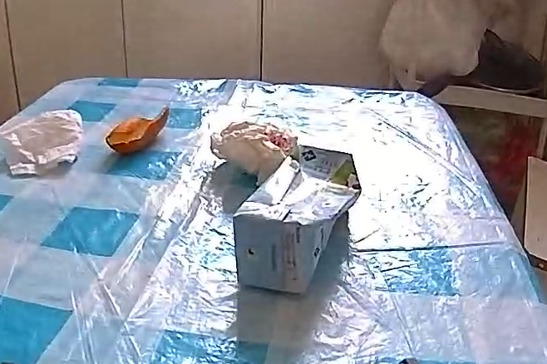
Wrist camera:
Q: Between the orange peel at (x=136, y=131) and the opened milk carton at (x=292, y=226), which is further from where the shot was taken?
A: The orange peel.
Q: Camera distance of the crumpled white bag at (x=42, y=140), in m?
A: Estimated at 0.460 m.
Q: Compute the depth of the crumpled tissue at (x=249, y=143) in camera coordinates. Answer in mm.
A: The camera is 394 mm from the crumpled tissue at (x=249, y=143).
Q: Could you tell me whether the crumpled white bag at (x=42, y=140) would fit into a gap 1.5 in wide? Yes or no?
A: No
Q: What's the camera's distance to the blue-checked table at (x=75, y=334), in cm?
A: 26.6 cm, roughly.
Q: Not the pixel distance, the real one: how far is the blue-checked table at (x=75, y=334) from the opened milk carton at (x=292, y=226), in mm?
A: ~130 mm
